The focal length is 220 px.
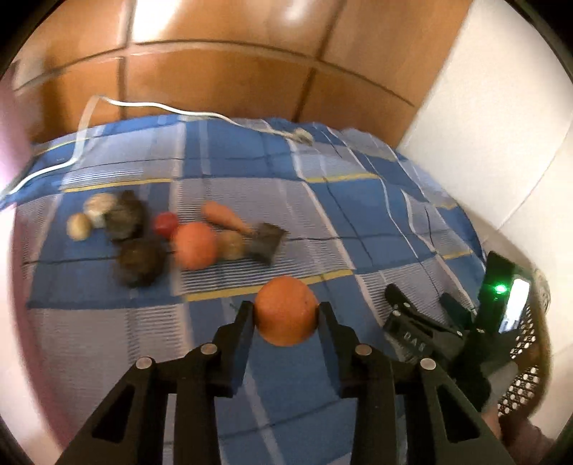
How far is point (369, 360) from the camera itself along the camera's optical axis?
0.222ft

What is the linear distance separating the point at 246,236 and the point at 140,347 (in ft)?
0.429

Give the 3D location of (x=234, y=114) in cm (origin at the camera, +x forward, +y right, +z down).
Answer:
(39.4, -10.7, -28.5)

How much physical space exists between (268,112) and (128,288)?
0.439m

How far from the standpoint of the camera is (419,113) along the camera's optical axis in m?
0.502

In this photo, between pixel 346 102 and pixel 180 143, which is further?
pixel 346 102

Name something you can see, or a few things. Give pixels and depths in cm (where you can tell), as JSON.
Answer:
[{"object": "orange", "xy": [285, 314], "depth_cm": 10.4}, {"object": "white cable", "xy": [150, 105]}, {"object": "small red fruit", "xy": [165, 223], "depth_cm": 17.7}, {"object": "carrot", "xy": [226, 218], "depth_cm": 20.6}, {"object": "blue checked bedspread", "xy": [358, 200], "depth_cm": 31.3}]

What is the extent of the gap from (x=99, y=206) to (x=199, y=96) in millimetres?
314

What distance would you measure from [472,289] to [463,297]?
0.285 ft

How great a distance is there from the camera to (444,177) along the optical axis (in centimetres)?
49.5

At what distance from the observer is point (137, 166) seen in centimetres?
22.8

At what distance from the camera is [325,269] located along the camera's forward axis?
0.712 ft

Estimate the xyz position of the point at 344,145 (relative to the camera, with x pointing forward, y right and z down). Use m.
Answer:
(0.435, 0.131, -0.229)

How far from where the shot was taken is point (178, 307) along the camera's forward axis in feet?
0.499

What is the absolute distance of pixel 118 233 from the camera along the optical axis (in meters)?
0.155

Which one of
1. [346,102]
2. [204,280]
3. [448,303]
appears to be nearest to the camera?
[204,280]

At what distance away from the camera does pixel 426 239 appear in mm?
317

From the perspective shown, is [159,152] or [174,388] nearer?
[174,388]
